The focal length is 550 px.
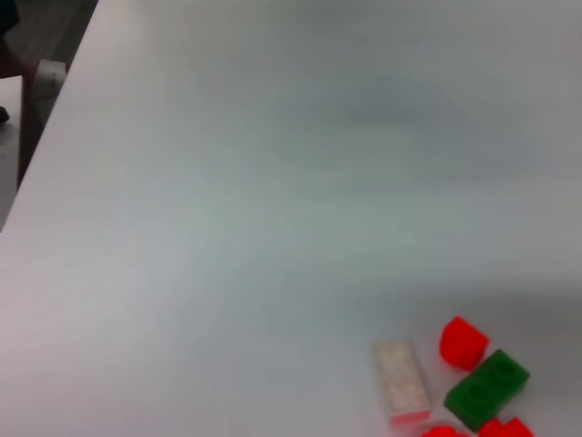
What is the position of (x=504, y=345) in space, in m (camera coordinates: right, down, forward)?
(0.088, 0.052, 0.236)

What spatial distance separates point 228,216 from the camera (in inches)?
11.64

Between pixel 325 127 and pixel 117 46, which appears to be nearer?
pixel 325 127

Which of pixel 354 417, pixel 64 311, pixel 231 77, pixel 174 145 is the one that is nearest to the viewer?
pixel 354 417

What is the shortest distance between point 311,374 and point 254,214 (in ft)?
0.324

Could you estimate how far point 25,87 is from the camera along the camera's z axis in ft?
2.547

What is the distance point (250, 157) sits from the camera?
329mm

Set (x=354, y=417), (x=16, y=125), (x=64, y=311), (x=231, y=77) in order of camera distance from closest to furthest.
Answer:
(x=354, y=417), (x=64, y=311), (x=231, y=77), (x=16, y=125)

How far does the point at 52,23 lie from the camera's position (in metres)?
1.994

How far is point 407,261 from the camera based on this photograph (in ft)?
0.883

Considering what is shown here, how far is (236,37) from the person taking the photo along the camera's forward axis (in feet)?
1.403

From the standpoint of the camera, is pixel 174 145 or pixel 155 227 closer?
pixel 155 227

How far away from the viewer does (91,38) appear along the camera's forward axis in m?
0.436

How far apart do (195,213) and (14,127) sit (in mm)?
519

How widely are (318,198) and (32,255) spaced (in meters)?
0.151

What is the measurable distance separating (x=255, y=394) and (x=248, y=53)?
0.270 metres

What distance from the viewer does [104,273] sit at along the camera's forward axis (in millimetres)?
272

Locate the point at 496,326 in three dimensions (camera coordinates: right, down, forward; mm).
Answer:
(87, 46, 242)

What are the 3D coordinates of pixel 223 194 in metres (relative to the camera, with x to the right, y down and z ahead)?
(-0.041, -0.015, 0.308)

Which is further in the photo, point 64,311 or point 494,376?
point 64,311

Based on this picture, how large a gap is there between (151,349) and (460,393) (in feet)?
0.425

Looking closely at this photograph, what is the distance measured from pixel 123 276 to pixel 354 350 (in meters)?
0.118

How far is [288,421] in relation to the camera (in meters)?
0.217
